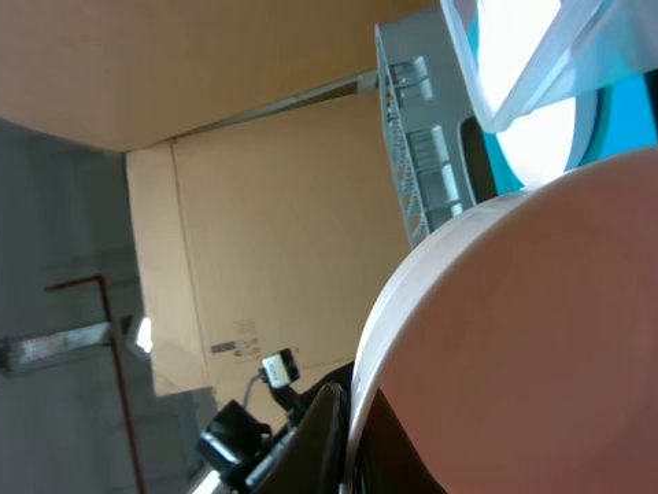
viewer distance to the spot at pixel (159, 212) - 113.5 cm
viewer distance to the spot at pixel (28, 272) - 259.6 cm
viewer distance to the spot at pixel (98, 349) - 263.3 cm
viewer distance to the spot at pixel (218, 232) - 112.6 cm
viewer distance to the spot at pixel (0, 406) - 251.5 cm
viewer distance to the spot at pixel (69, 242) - 265.3 cm
